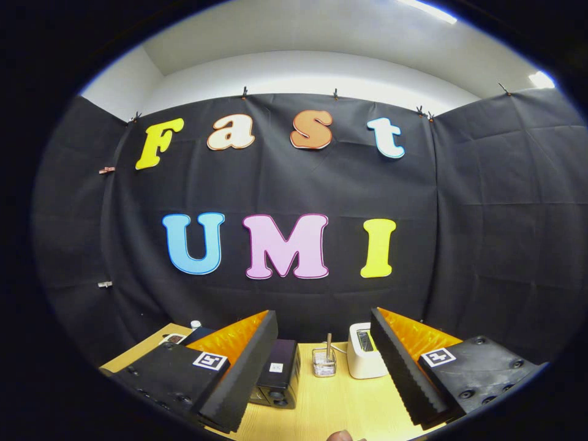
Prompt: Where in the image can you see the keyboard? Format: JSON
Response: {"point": null}

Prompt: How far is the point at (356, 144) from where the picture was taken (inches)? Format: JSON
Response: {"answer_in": 35.5}

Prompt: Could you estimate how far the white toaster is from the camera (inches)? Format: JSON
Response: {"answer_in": 16.6}

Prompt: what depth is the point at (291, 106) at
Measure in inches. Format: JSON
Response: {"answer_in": 35.3}

